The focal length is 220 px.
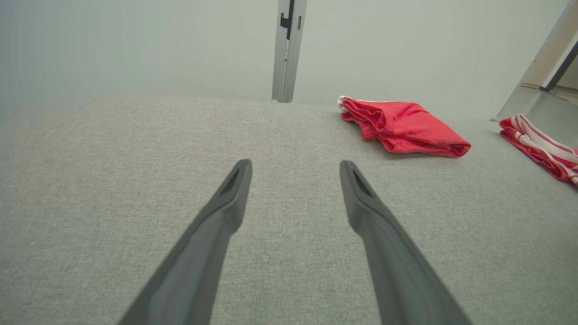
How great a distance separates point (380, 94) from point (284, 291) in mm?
811

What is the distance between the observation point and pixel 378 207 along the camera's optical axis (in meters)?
0.08

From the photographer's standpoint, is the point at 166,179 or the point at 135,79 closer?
the point at 166,179

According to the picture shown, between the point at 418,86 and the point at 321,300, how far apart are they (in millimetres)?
891

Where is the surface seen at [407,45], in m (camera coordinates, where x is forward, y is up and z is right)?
(0.728, 0.363, 0.394)

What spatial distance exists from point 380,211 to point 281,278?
0.12 meters

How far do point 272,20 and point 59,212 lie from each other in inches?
25.46

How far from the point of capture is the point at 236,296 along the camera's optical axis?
0.15 m

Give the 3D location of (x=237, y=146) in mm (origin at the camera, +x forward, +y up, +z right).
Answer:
(286, 10, -68)

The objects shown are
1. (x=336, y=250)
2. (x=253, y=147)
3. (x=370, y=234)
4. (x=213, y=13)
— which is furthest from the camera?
(x=213, y=13)

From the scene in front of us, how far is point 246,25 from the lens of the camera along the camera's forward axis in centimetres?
63.1

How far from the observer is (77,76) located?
63.6cm

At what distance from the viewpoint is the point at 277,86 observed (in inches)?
29.51

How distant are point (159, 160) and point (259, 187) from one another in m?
0.12

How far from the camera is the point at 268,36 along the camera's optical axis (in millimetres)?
657

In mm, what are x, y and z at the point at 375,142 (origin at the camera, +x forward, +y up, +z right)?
(335, 18, 131)

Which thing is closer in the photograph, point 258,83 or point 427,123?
point 427,123

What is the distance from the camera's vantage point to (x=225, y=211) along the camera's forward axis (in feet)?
0.25

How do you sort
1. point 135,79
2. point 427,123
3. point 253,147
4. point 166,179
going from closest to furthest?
point 166,179
point 253,147
point 427,123
point 135,79

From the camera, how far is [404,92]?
832 millimetres

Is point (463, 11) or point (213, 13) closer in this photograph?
point (213, 13)

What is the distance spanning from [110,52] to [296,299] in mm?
802

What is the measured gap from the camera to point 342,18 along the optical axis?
0.65m
